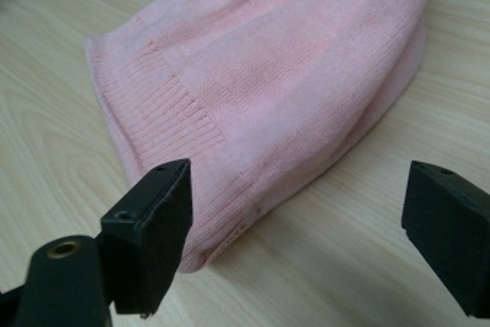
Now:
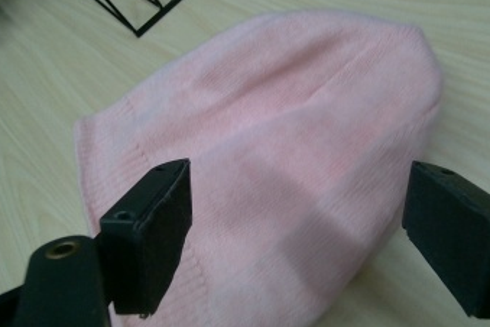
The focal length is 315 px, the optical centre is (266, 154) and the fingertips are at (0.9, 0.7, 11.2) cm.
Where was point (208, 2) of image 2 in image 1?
out of view
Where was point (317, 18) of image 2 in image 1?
out of view
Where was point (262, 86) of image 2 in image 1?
out of view
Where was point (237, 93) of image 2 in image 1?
out of view
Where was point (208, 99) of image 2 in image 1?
[219, 1]
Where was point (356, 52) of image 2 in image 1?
out of view
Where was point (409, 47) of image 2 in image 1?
out of view
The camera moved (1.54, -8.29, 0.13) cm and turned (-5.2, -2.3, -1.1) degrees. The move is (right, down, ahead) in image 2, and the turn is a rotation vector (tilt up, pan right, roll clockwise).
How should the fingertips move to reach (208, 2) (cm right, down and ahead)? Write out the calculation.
Match in image 1: out of view, so can't triangulate
Estimated depth ≈ 27.4 cm
Right of the camera = (x - centre x) × depth / focal length = (208 - 266) × 27.4 / 315 = -5.0 cm
Down from the camera = (y - centre y) × depth / focal length = (2 - 154) × 27.4 / 315 = -13.2 cm
From the fingertips = (right, down, depth) - fingertips = (-5.0, -13.2, 27.4) - (0.9, 0.7, 11.2) = (-5.9, -13.9, 16.2) cm
Between the fingers? no
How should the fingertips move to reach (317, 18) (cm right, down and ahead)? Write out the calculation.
Match in image 1: out of view, so can't triangulate
Estimated depth ≈ 17.3 cm
Right of the camera = (x - centre x) × depth / focal length = (317 - 266) × 17.3 / 315 = 2.8 cm
Down from the camera = (y - centre y) × depth / focal length = (18 - 154) × 17.3 / 315 = -7.5 cm
From the fingertips = (right, down, depth) - fingertips = (2.8, -7.5, 17.3) - (0.9, 0.7, 11.2) = (1.9, -8.2, 6.1) cm
Between the fingers? no
